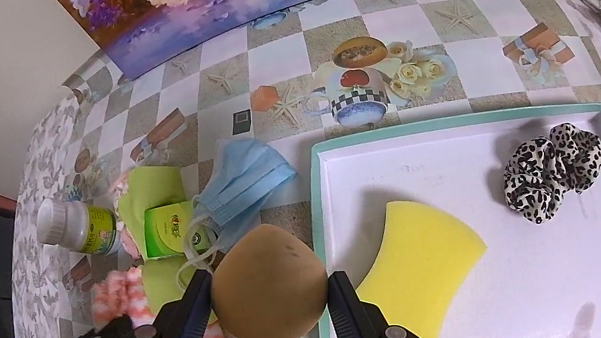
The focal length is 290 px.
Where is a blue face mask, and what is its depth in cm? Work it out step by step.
Position in the image: (249, 170)
Opposite edges: (183, 246), (267, 145)
Span in pixels = √((267 − 183)² + (246 − 145)²) = 131 px
Real span ≈ 11.1 cm
Distance from the camera = focal length × real span ÷ span in pixels = 290 × 11.1 ÷ 131 = 24.6 cm
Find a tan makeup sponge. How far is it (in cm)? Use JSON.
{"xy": [270, 282], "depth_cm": 10.4}
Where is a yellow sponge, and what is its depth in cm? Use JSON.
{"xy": [429, 252], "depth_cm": 15.7}
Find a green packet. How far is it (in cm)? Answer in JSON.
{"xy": [167, 222], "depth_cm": 25.4}
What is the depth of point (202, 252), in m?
0.242
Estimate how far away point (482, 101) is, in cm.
18.4
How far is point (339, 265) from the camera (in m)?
0.210
